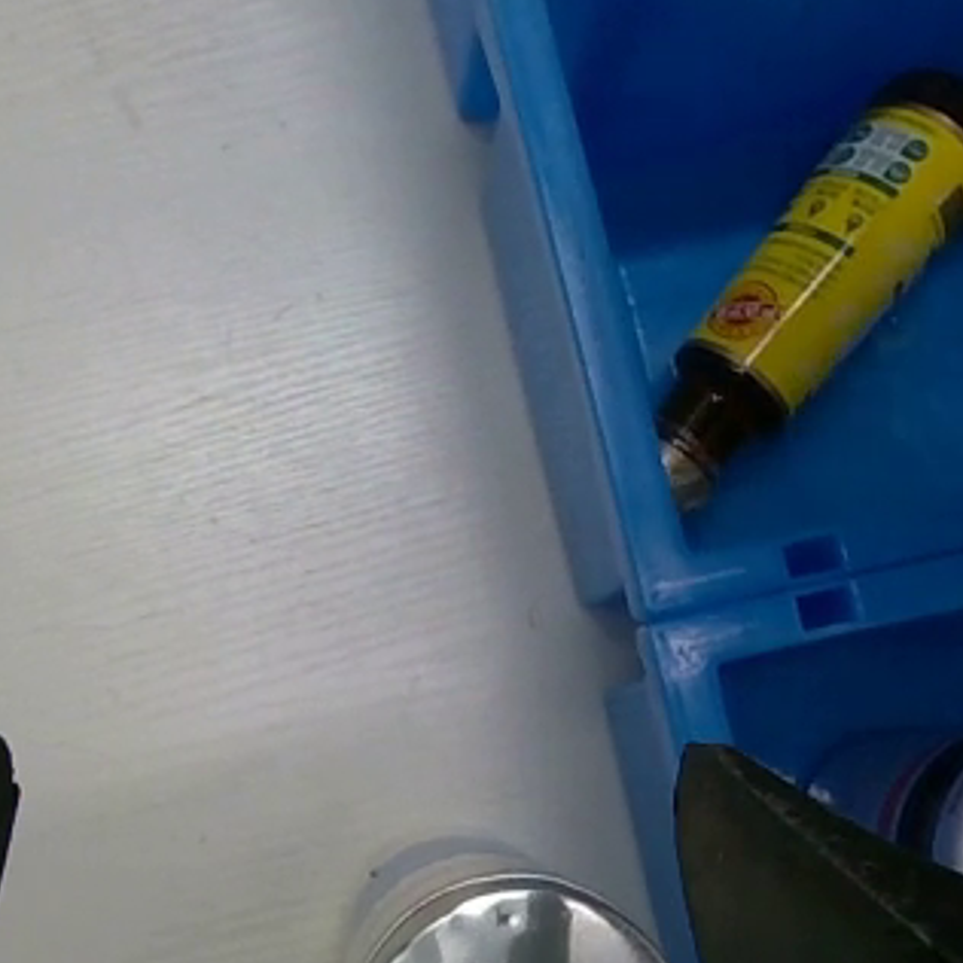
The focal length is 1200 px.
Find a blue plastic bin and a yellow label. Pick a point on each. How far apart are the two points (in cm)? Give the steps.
Blue plastic bin: pixel (668, 50), depth ≈ 29.4 cm
Yellow label: pixel (900, 181), depth ≈ 31.0 cm
Difference in the image plane ≈ 7.0 cm
Depth difference = 31.0 − 29.4 = 1.6 cm
Straight-line distance = √(difference in the image plane² + depth difference²) = √(7.0² + 1.6²) = 7.2 cm
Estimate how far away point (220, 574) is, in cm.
34.4
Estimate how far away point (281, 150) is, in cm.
35.6
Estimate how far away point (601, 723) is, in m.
0.34
